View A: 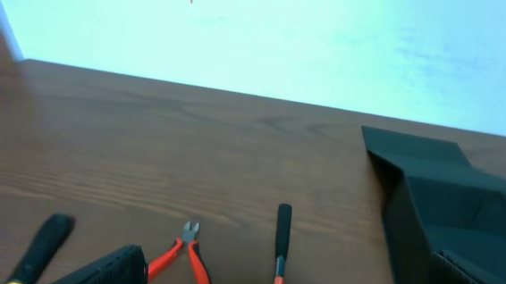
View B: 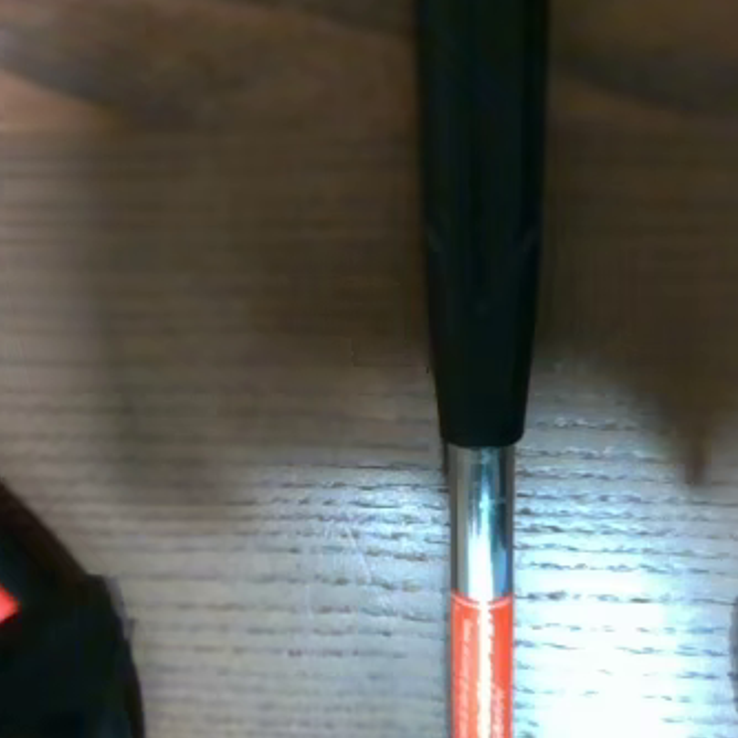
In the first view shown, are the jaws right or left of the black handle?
right
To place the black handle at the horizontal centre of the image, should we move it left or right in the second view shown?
left
